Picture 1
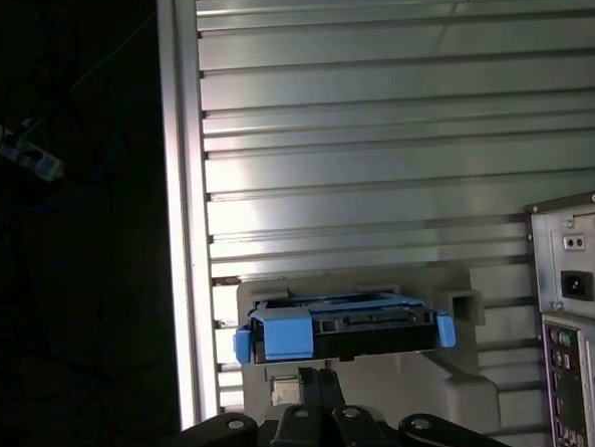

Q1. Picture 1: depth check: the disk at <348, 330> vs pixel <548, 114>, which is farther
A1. pixel <548, 114>

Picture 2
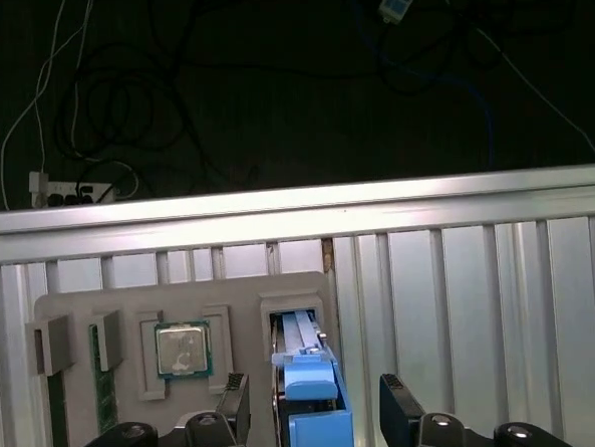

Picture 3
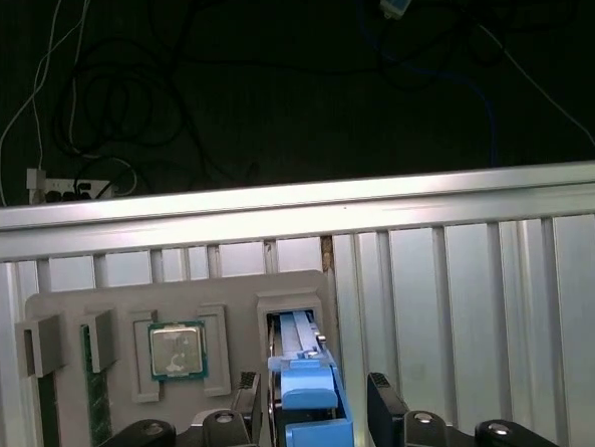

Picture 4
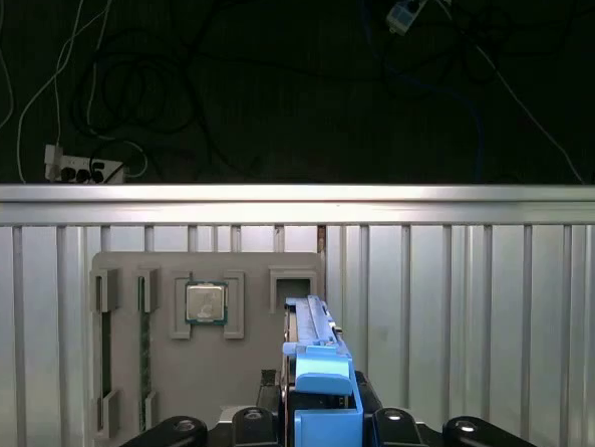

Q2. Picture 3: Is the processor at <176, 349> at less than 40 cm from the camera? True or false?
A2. True.

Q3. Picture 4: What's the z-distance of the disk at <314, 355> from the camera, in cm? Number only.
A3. 14.0

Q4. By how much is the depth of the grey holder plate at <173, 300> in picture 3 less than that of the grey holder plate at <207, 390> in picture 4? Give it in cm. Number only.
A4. 9.0

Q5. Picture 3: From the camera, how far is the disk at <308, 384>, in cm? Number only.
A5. 12.8

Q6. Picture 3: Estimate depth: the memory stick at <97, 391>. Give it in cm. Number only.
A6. 24.8

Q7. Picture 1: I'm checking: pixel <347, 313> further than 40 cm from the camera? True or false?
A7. False.

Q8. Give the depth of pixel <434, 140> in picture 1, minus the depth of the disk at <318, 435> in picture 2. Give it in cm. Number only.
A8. 26.2

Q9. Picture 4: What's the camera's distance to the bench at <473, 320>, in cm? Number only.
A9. 38.2

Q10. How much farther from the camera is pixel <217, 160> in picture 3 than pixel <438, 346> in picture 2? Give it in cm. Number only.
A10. 82.5

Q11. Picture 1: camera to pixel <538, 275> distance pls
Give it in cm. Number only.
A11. 36.8

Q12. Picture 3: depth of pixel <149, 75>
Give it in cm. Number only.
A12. 111.6

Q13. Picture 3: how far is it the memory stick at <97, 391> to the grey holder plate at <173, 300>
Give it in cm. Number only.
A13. 7.3

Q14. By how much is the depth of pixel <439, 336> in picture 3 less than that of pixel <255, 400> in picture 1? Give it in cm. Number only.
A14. 6.8

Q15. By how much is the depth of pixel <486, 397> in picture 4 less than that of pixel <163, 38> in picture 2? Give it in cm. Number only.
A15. 74.0

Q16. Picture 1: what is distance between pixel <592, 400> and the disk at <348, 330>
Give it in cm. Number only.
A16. 23.7

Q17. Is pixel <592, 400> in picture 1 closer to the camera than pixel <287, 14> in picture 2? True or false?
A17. True.

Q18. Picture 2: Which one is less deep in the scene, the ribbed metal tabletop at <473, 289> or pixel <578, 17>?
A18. ribbed metal tabletop at <473, 289>

